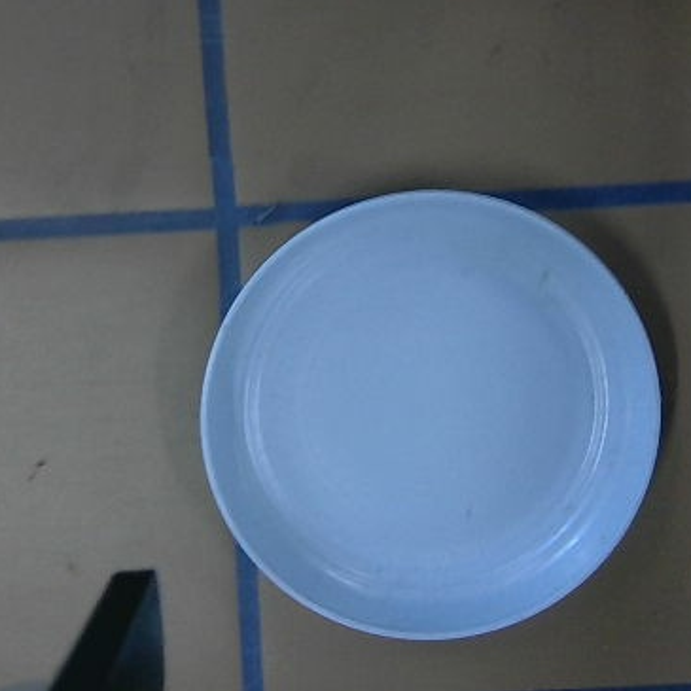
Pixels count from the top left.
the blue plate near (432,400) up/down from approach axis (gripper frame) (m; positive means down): 0.03
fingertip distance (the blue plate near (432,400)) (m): 0.25
